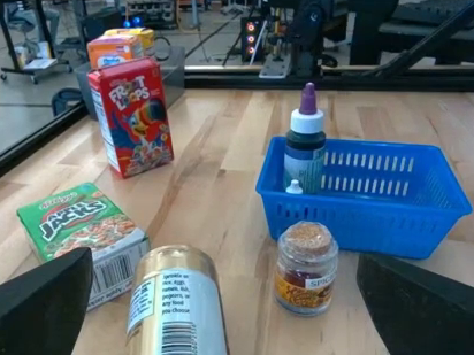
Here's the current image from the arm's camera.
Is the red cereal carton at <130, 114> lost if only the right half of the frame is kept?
Yes.

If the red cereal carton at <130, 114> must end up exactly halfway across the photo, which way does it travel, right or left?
Right.

